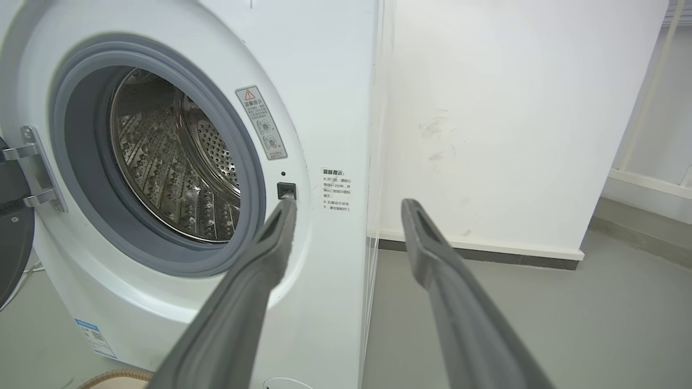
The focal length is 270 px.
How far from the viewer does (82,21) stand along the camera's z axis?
29.4 cm

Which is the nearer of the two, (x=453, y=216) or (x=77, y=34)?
(x=77, y=34)

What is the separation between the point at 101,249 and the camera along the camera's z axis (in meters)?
0.451

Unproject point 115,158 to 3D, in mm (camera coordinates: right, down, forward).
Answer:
(-416, -61, 474)

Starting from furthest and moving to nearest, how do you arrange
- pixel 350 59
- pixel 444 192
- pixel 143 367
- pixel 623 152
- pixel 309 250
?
pixel 623 152 > pixel 444 192 > pixel 143 367 > pixel 309 250 > pixel 350 59

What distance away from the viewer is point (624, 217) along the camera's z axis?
1.135 meters

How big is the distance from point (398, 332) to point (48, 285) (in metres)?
1.067

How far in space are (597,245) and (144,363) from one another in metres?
1.526

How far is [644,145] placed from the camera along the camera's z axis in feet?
3.590

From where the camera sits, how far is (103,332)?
0.534m

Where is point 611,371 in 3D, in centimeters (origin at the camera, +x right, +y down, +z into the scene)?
(62.4, 42.3, 58.1)

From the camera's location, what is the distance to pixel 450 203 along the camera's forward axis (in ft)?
2.981

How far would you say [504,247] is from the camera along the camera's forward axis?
91.5cm

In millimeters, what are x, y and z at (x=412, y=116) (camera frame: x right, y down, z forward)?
(211, -233, 832)

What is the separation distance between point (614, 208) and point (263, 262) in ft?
5.591

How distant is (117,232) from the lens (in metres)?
0.430

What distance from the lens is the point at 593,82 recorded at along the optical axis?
2.281ft

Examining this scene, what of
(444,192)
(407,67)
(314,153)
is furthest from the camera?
(444,192)

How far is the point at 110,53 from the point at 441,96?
29.79 inches

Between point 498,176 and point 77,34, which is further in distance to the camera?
point 498,176

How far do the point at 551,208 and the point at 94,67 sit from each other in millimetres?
1122

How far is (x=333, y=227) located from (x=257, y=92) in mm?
171

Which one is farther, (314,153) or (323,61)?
(314,153)
